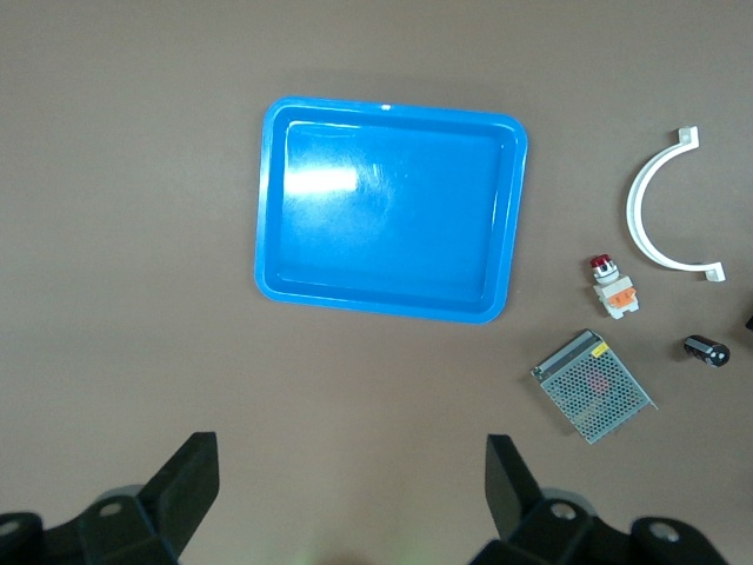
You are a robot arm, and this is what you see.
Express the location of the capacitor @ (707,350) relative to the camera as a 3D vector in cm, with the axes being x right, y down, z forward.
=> [41.1, 7.8, 56.6]
